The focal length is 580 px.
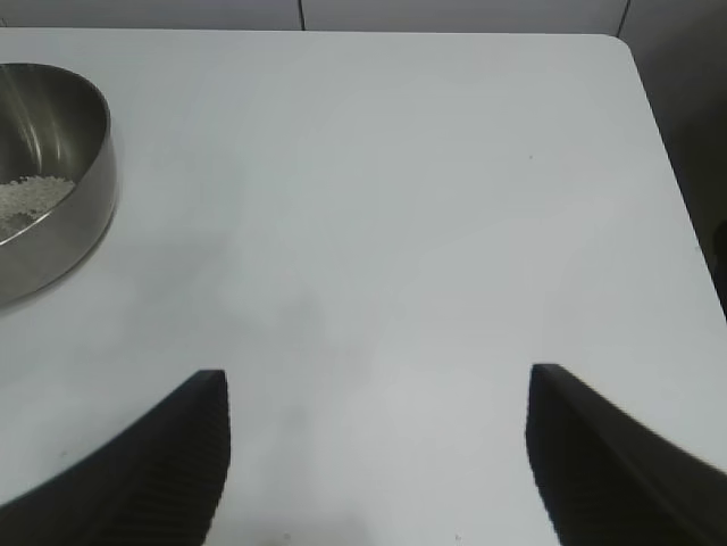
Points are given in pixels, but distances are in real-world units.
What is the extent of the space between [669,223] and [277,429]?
321 millimetres

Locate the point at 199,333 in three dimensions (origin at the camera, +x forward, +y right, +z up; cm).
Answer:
(37.0, -10.6, -4.6)

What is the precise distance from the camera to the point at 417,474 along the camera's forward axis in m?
0.310

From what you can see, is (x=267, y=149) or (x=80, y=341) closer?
(x=80, y=341)

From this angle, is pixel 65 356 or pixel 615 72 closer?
pixel 65 356

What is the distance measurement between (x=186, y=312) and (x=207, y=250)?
0.055 metres

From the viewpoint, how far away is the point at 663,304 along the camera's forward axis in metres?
0.387

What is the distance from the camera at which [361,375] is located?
35.0 centimetres

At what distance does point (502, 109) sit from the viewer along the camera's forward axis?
1.766ft

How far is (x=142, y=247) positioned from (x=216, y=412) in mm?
336

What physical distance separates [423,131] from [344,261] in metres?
0.168

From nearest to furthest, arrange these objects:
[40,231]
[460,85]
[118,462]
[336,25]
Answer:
1. [118,462]
2. [40,231]
3. [460,85]
4. [336,25]

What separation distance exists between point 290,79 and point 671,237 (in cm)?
36.8

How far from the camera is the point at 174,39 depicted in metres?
0.625

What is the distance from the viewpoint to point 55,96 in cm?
44.4

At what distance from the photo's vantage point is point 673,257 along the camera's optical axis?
415mm

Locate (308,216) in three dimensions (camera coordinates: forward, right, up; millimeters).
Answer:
(442, -45, 33)

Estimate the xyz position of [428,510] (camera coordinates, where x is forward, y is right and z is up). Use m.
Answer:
(0.298, 0.031, -0.127)

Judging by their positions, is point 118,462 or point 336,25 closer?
point 118,462

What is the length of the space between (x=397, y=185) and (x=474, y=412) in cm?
20.0

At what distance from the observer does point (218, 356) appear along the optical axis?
0.358m

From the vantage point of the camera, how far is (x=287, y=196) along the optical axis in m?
0.457

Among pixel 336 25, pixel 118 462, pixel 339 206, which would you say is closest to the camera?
pixel 118 462
